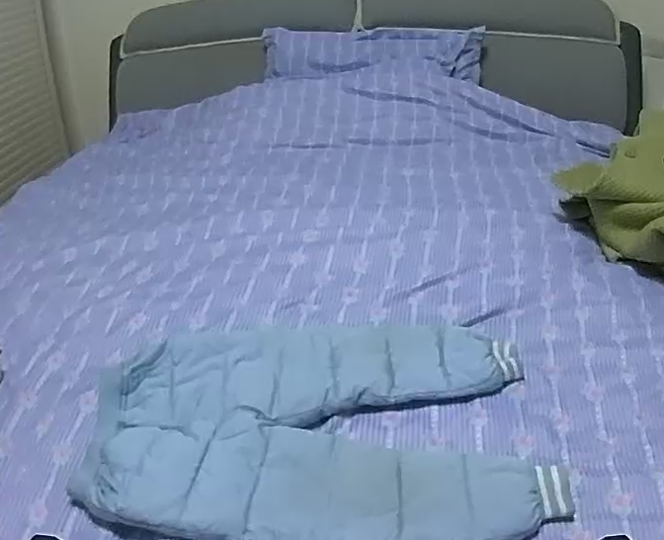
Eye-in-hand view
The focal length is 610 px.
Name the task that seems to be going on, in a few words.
Probably folding clothes.
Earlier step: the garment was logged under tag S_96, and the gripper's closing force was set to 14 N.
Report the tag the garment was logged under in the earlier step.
The garment was logged under tag S_96.
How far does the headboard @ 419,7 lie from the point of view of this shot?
1.903 m.
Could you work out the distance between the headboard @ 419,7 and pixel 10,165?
1.642 m.
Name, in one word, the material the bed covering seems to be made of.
Fabric
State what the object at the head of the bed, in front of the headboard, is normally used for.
It is a pillow, normally used to support the head while sleeping.
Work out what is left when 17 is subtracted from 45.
Subtracting 17 from 45 leaves 28.
